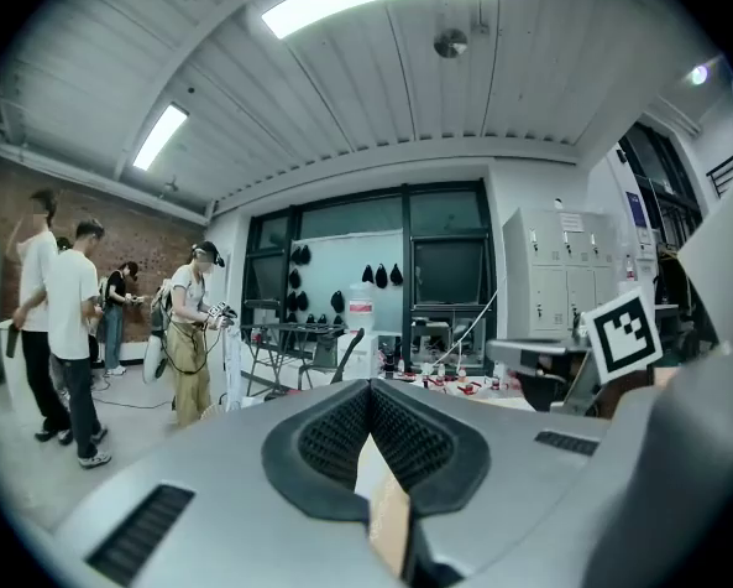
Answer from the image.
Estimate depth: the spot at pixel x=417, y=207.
~8.3 feet.

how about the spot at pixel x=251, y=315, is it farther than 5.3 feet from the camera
Yes.

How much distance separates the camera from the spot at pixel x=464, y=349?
~7.7 feet.

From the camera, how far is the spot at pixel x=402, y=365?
~6.9 feet.

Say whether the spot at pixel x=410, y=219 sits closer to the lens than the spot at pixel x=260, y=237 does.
Yes.

